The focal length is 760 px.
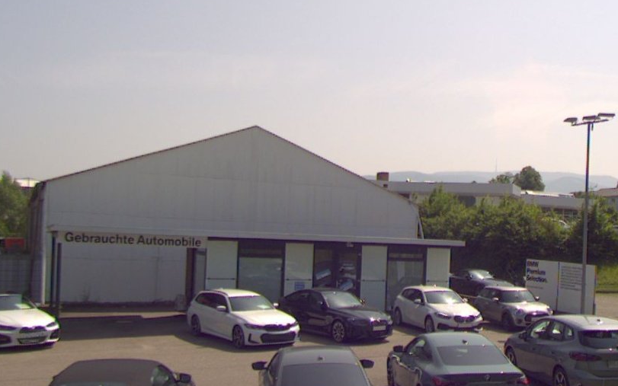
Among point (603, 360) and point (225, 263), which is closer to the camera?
point (603, 360)

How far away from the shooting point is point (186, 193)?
1316 inches

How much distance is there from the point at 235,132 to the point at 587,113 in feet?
50.2

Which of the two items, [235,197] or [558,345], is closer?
[558,345]

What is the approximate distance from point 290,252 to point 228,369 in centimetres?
1007

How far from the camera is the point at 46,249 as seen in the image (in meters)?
31.4

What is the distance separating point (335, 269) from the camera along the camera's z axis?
2862cm

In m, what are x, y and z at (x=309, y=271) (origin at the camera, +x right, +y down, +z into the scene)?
(0.03, 2.80, 28.17)

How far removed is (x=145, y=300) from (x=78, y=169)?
19.1 ft

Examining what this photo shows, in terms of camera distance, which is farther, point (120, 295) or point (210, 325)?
point (120, 295)

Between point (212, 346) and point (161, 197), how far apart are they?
1237cm

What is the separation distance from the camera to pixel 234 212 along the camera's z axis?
3415cm

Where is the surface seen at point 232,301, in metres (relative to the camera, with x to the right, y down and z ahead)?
(-2.42, 3.38, 24.72)

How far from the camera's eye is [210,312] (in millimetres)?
23276

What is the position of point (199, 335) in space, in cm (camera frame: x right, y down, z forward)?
(-338, 431, 2401)

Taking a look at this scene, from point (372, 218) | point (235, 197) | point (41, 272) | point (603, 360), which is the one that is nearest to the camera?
point (603, 360)

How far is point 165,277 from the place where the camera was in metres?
33.0

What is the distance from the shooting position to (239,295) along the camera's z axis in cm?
2311

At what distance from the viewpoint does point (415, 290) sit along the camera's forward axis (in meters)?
26.1

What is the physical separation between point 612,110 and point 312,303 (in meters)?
12.3

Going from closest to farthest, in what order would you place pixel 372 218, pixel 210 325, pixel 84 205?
pixel 210 325
pixel 84 205
pixel 372 218

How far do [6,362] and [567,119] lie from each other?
20.3 metres

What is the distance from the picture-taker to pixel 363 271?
29.0m
